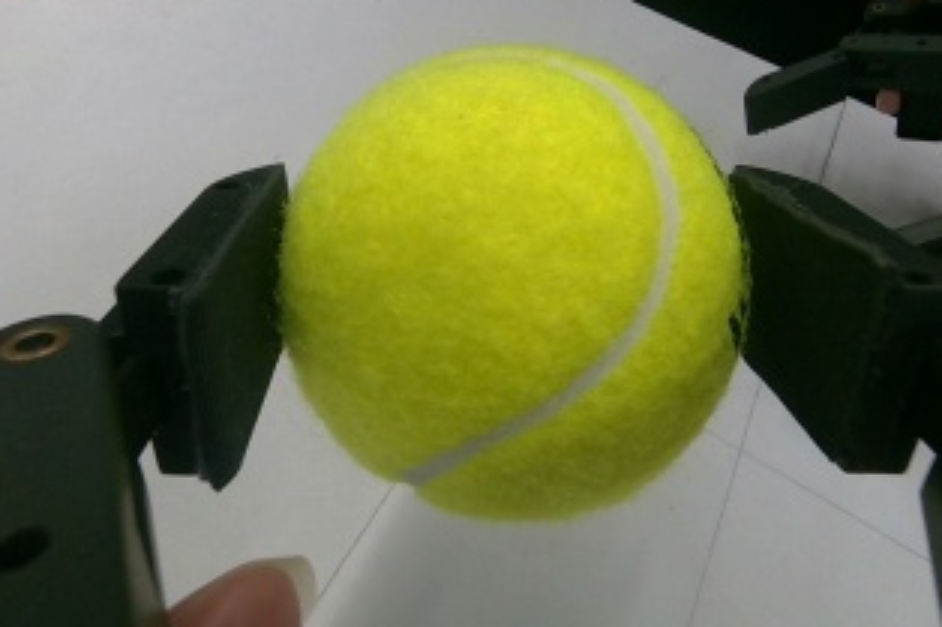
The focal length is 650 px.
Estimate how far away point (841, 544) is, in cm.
20.7
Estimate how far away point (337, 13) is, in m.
0.329
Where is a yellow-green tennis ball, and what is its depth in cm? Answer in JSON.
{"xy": [511, 289], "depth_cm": 7.9}
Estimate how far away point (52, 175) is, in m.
0.236
